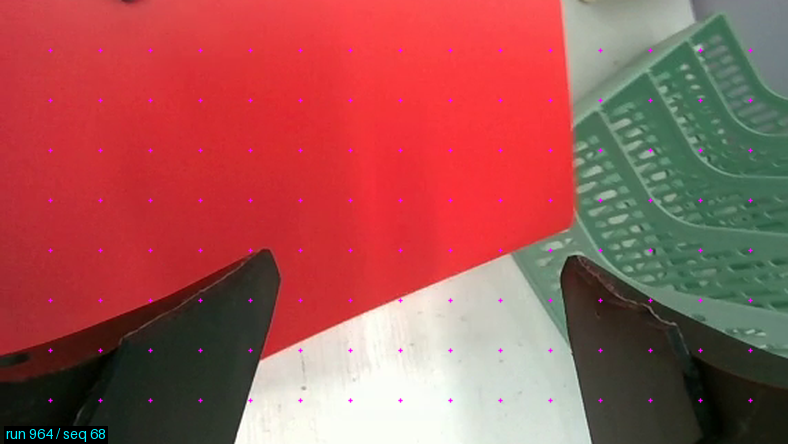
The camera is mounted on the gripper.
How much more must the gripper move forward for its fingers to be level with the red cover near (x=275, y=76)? Counting only the direction the gripper points, the red cover near (x=275, y=76) is ahead of the jaw tips by 10.7 centimetres.
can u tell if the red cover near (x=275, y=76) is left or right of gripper For alignment with the red cover near (x=275, y=76), the direction of travel is left.
